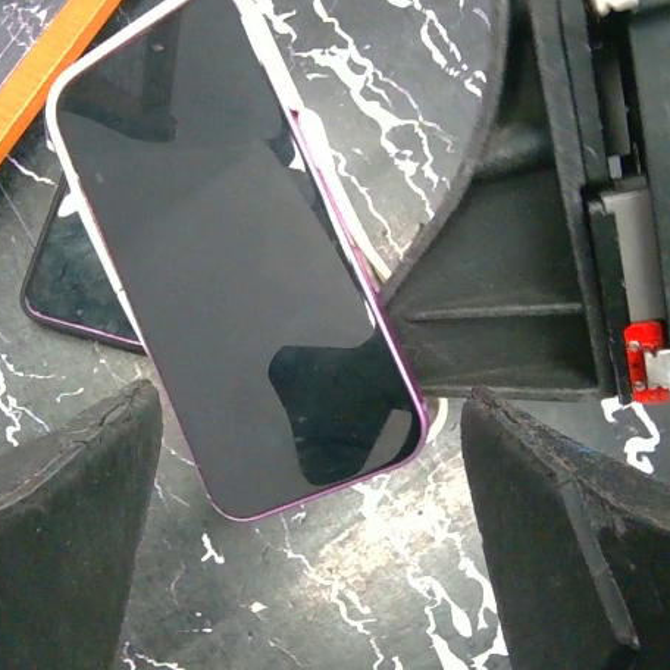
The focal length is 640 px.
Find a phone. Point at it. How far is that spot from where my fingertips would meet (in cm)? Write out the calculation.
Where the fingertips would meet: at (309, 399), depth ≈ 14.9 cm
Phone: at (185, 134), depth ≈ 18.5 cm
Ahead = object depth - fingertip depth = 18.5 - 14.9 = 3.6 cm
Right of the fingertips ≈ -3.7 cm
Down from the fingertips ≈ -7.3 cm
Distance = sqrt(ahead^2 + right^2 + down^2) = sqrt(3.6^2 + (-3.7)^2 + (-7.3)^2) = 8.9 cm
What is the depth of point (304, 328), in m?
0.177
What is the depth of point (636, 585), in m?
0.068
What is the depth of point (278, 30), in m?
0.355
